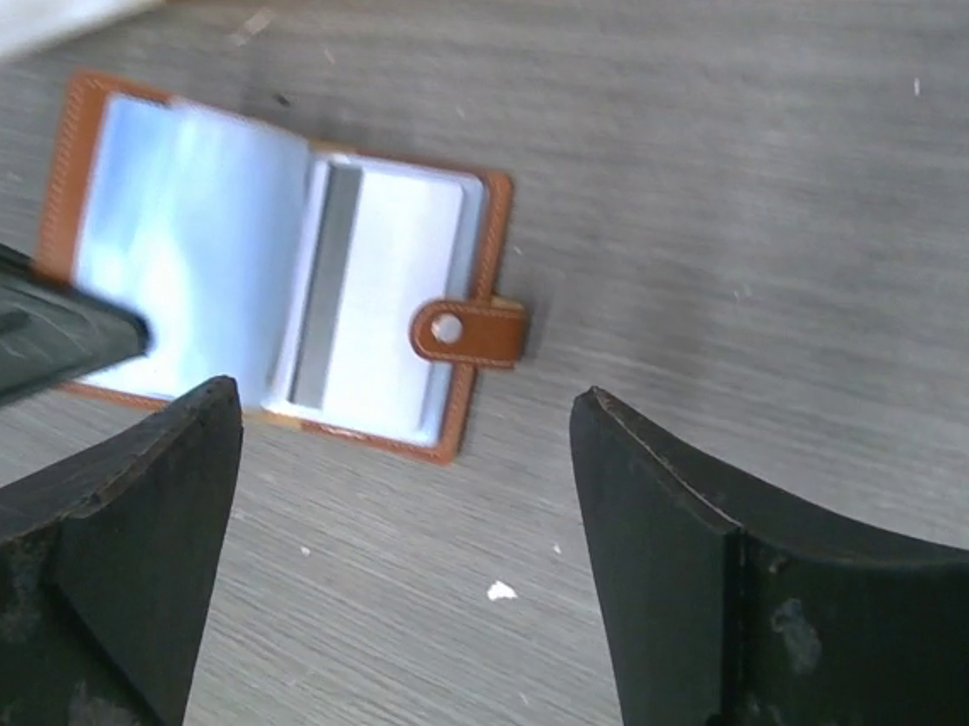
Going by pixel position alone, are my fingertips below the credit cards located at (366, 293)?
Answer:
yes
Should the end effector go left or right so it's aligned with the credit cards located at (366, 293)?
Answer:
left
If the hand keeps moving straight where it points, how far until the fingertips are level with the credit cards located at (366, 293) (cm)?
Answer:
8.5 cm
